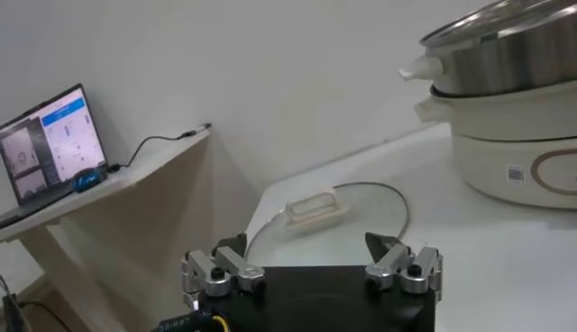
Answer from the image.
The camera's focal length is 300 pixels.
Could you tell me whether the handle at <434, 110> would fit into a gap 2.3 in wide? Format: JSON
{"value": true}

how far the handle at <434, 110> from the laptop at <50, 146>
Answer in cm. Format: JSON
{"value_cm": 96.3}

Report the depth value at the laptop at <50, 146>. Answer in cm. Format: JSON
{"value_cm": 81.9}

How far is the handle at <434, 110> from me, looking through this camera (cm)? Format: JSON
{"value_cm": 38.2}

